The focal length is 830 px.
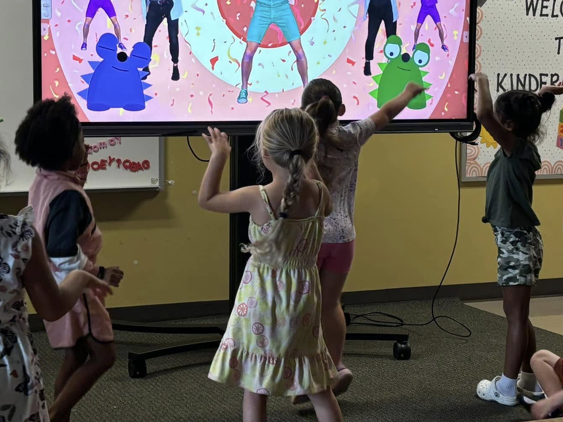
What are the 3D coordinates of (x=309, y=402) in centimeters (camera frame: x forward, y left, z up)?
(293, -9, -66)

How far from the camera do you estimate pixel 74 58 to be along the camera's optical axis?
2.91 meters

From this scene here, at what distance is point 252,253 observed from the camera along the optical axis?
2.19 meters

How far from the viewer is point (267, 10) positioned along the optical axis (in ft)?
10.3

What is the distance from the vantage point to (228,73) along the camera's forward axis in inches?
122

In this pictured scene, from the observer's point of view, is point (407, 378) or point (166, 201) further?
point (166, 201)

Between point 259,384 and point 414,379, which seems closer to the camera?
point 259,384

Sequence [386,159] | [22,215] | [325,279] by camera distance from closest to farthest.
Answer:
[22,215] → [325,279] → [386,159]

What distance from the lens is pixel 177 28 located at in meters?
3.02

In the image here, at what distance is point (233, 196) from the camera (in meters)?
2.16

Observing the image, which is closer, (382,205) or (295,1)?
(295,1)

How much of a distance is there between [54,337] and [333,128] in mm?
1101

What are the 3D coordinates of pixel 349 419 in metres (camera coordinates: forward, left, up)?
(2.81, -0.22, -0.69)

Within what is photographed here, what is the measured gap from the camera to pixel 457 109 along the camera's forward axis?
3.45 m

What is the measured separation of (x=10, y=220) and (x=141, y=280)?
99.4 inches

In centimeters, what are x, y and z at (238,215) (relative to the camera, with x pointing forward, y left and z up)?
(331, 17, -2)

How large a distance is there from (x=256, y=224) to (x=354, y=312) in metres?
2.22

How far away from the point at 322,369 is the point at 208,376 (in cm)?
78

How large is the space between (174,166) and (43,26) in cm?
124

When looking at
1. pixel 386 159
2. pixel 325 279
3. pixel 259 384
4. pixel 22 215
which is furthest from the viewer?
pixel 386 159

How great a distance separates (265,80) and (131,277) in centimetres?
135

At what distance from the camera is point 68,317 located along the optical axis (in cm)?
227

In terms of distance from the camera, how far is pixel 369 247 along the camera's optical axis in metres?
4.45
